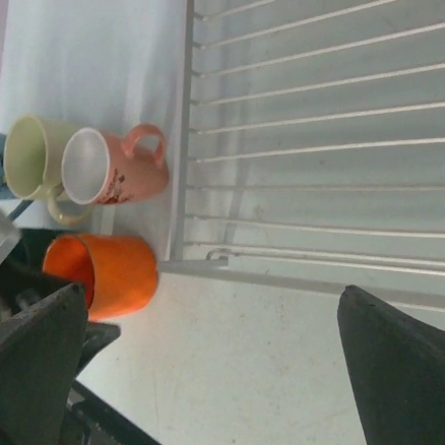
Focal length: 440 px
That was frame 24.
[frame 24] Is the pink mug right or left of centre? Left
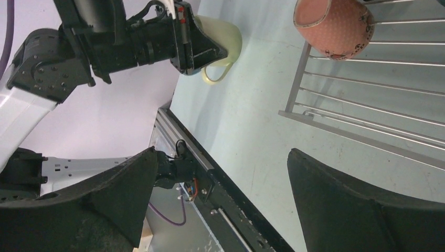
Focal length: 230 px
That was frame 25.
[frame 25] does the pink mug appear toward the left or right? Right
